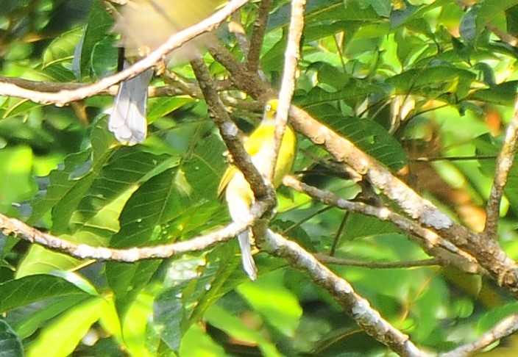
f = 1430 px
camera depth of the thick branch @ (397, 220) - 95.7 centimetres
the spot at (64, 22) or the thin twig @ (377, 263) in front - the thin twig @ (377, 263)
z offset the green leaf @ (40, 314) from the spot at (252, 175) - 27.7 centimetres
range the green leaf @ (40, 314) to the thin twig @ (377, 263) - 27.2 centimetres
